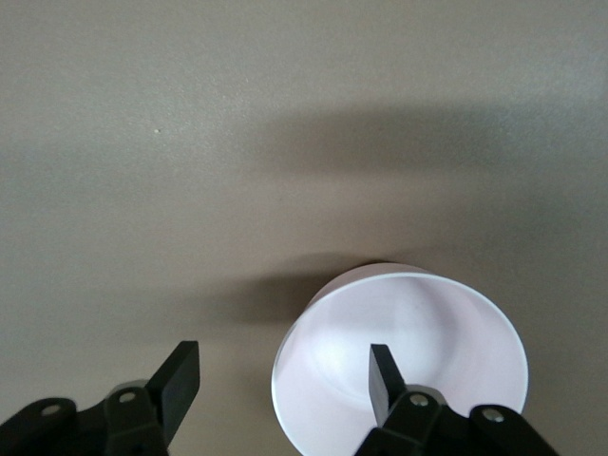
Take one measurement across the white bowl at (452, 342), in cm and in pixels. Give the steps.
Physical size ≈ 11.1 cm
Edge pixels: (272, 382), (509, 321)
Apparent size = √((509 − 272)² + (382 − 321)²) = 245 px
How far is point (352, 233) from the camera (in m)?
0.19
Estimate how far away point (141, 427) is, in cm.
9.0
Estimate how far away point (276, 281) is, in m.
0.20
